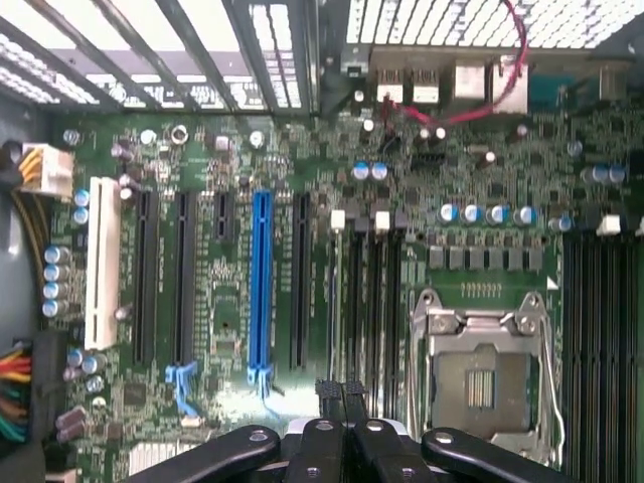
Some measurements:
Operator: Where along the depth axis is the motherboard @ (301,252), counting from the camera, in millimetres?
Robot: ~210 millimetres
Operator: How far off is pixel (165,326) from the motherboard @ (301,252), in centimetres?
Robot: ~8.3 centimetres
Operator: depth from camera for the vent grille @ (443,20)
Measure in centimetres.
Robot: ~15.9 centimetres
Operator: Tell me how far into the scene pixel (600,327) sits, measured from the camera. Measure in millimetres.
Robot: ~212 millimetres
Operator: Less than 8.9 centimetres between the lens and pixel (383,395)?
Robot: no
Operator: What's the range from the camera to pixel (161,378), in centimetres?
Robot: ~21.2 centimetres
